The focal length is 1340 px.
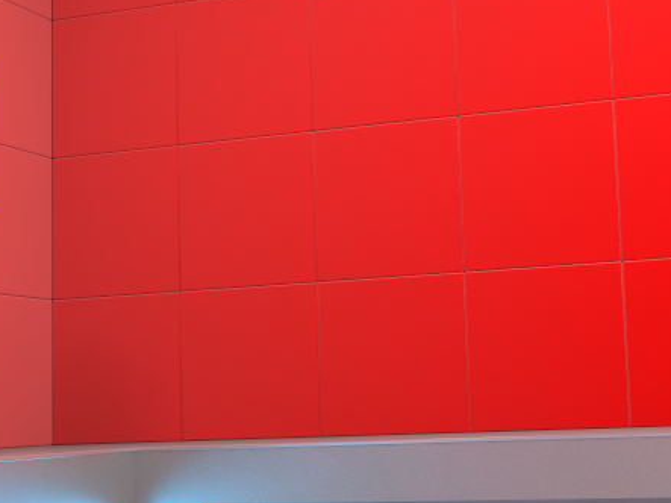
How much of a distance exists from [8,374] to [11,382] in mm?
29

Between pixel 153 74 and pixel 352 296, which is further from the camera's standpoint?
pixel 153 74

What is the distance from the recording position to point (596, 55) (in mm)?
4105

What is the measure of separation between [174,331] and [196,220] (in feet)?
1.24

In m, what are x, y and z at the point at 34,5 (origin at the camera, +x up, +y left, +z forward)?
(0.86, 1.05, 4.79)

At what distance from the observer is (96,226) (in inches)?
186

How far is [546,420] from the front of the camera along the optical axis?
13.3 ft

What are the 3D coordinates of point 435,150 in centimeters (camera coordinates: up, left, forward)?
(32, -32, 428)

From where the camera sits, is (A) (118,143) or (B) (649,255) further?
(A) (118,143)

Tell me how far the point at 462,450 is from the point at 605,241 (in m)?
1.02

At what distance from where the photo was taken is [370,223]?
14.2 ft

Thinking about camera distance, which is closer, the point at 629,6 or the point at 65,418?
the point at 629,6

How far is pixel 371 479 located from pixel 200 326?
129 centimetres

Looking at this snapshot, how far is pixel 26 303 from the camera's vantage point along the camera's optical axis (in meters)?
4.62

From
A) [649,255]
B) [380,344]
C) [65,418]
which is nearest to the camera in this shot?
[649,255]

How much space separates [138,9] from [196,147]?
55 centimetres

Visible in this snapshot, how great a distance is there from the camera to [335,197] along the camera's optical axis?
439cm

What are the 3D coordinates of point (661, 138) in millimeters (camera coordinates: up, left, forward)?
(341, -984, 4000)

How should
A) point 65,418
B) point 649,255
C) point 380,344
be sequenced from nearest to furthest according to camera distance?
point 649,255, point 380,344, point 65,418

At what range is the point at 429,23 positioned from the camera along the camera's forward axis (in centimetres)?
433

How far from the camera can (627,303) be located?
399cm

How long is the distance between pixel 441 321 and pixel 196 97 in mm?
1176

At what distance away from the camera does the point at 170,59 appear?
4.68m
